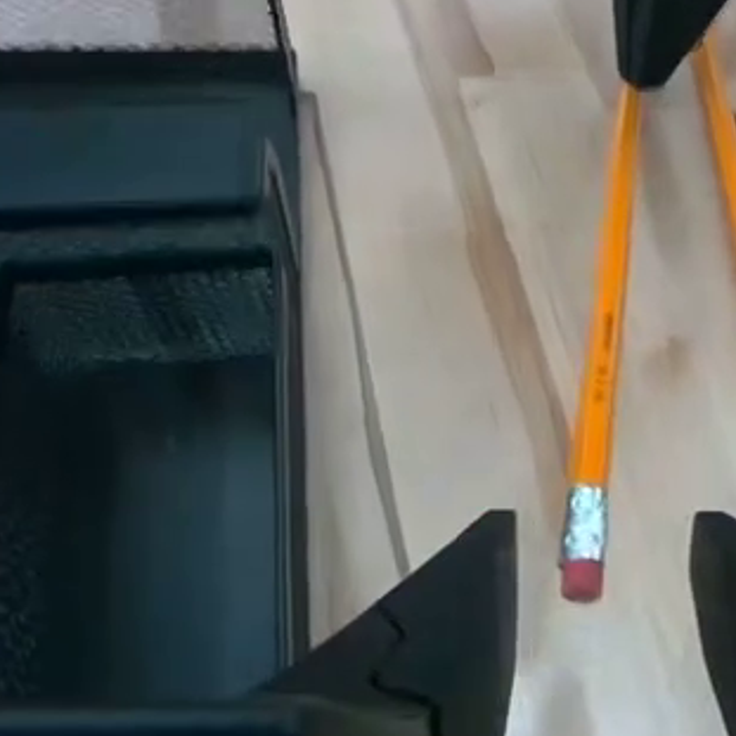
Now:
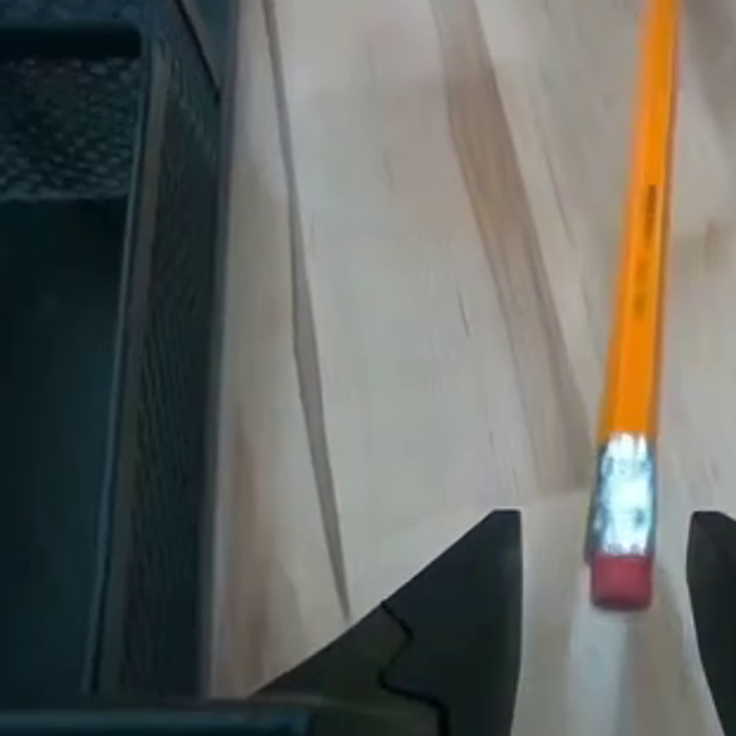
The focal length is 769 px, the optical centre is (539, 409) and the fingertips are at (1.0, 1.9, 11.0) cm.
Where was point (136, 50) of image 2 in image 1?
[268, 265]
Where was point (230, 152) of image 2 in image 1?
[304, 303]
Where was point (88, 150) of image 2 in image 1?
[206, 327]
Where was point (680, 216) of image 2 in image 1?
[648, 333]
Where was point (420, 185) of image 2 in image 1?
[453, 317]
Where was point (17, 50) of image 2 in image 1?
[177, 267]
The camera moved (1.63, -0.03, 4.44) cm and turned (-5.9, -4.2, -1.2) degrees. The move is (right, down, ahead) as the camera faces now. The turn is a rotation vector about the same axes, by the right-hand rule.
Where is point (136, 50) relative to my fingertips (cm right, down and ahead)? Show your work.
In image 1: (268, 265)
Lens distortion: small
Corrected for the turn = (268, 265) rotated by (5.9, 4.2, 1.2) degrees = (328, 180)
Shift in x = 328 - 136 = 192 px
Pixels from centre = 328 - 539 = -211 px
Depth = (focal length * move right - pixels from centre * move ahead) / shift = (769 * 1.63 - (-211) * 4.44) / 192 = (1253.47 - (-936.84)) / 192 = 2190.31 / 192 = 11.4 cm
Right of the camera = (x - centre x) * depth / focal length = (136 - 539) * 11.4 / 769 = -6.0 cm
Down from the camera = (y - centre y) * depth / focal length = (50 - 409) * 11.4 / 769 = -5.3 cm
Offset = (right, down, depth) - fingertips = (-6.0, -5.3, 11.4) - (1.0, 1.9, 11.0) = (-7.0, -7.2, 0.4) cm
Would the fingertips close on that exact spot? no
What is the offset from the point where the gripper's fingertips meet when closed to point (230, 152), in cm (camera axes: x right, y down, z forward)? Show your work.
In image 1: (304, 303)
Lens distortion: small
Corrected for the turn = (304, 303) rotated by (5.9, 4.2, 1.2) degrees = (364, 219)
Shift in x = 364 - 230 = 134 px
Pixels from centre = 364 - 539 = -175 px
Depth = (focal length * move right - pixels from centre * move ahead) / shift = (769 * 1.63 - (-175) * 4.44) / 134 = (1253.47 - (-777)) / 134 = 2030.47 / 134 = 15.2 cm
Right of the camera = (x - centre x) * depth / focal length = (230 - 539) * 15.2 / 769 = -6.1 cm
Down from the camera = (y - centre y) * depth / focal length = (152 - 409) * 15.2 / 769 = -5.1 cm
Offset = (right, down, depth) - fingertips = (-6.1, -5.1, 15.2) - (1.0, 1.9, 11.0) = (-7.1, -7.0, 4.2) cm
Would the fingertips close on that exact spot? no
